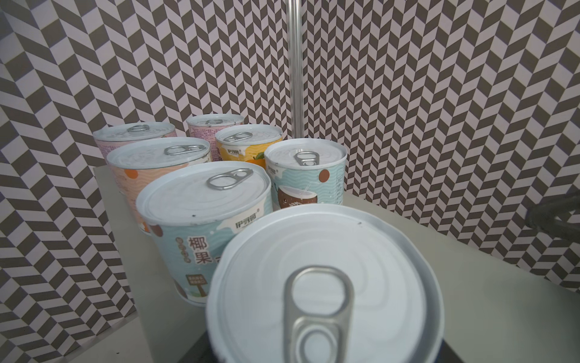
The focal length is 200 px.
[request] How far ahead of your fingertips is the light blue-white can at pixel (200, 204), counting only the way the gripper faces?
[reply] 4.0cm
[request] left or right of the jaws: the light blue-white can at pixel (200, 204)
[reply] left
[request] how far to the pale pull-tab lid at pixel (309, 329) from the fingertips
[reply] 4.2cm
